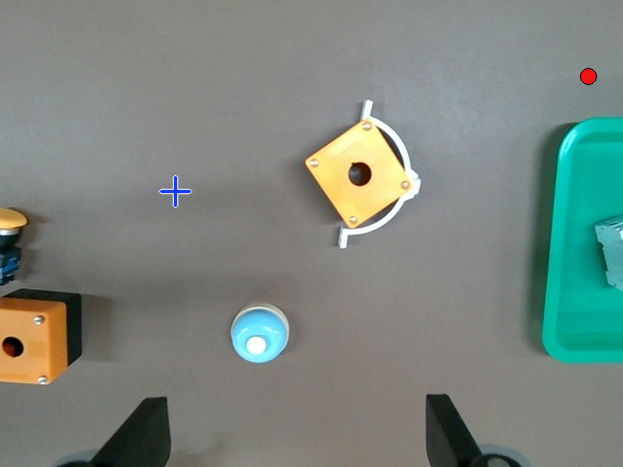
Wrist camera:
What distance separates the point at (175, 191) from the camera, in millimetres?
Maybe 474 mm.
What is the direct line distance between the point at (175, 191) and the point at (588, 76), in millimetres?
Around 448 mm, point to point.
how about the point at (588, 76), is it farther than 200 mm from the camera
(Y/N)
Y
